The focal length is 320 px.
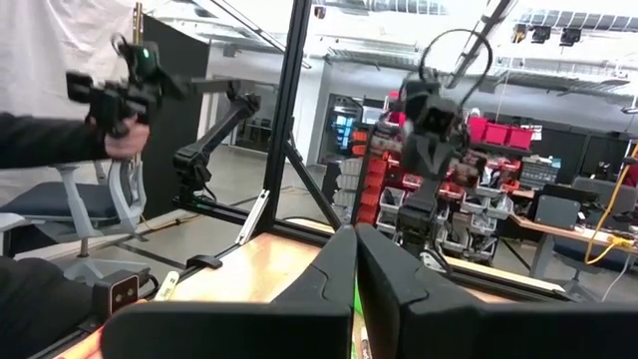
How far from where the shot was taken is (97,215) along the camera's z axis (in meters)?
1.53

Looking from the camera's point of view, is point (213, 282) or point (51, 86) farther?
point (51, 86)

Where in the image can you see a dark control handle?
(113, 95)

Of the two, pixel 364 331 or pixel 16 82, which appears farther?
pixel 16 82

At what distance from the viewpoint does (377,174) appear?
248.9cm

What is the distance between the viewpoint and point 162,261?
2192 millimetres

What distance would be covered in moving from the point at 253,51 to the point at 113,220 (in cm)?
374.8

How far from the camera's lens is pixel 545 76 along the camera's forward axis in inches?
145.32

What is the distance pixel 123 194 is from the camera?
62.11 inches

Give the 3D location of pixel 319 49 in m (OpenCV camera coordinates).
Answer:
(-0.018, -1.867, 4.583)

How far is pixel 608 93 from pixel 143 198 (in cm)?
467.0

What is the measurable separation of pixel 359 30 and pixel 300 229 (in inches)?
155.80

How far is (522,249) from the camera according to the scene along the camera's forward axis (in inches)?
130.36

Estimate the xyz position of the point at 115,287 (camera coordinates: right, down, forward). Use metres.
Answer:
(-0.257, 0.134, 0.398)

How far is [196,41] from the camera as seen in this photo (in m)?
2.78

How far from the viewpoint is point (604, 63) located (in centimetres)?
340.6

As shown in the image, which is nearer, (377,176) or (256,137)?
(377,176)

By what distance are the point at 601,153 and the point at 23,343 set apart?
4357 millimetres
